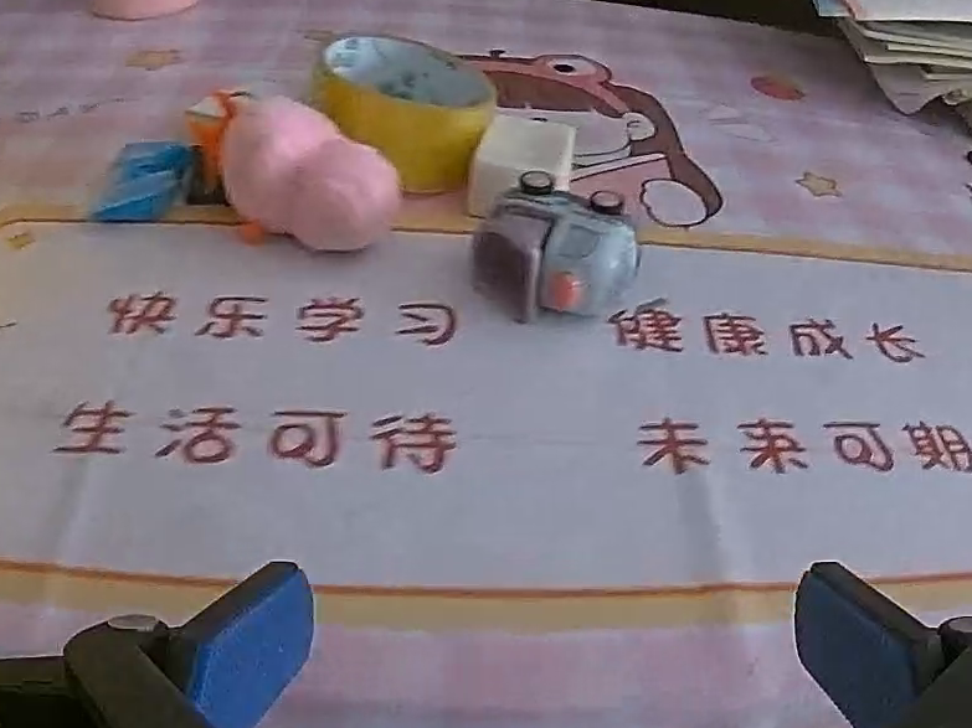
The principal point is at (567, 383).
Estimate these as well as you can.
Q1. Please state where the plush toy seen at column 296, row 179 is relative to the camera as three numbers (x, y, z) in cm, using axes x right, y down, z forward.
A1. (-10.0, -7.0, 35.5)

